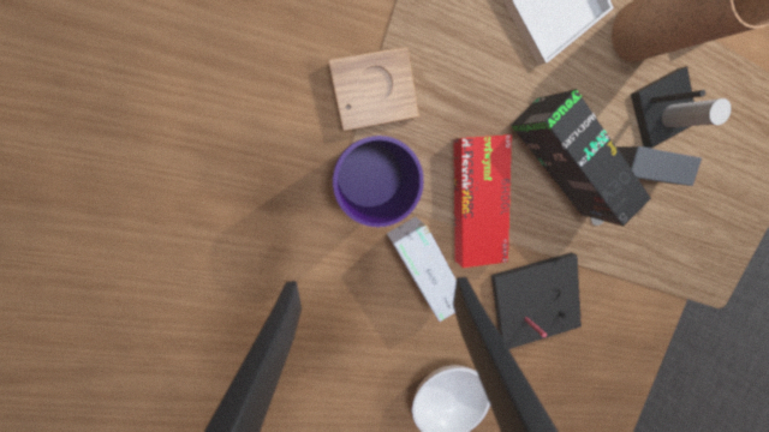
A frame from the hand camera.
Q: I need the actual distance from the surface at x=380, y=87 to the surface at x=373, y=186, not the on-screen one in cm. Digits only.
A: 9
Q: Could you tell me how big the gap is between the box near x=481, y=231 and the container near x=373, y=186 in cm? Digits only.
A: 5
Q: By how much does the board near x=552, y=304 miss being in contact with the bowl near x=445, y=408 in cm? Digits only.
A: 4
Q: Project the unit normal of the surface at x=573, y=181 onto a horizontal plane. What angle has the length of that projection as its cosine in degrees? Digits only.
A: 0
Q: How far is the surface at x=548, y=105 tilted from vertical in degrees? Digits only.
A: 0
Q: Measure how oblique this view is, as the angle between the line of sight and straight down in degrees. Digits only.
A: 16
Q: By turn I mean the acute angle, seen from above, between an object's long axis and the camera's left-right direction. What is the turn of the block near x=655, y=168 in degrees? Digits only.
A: 8
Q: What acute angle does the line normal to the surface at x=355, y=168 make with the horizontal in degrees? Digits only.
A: 90
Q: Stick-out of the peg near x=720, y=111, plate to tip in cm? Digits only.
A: 4
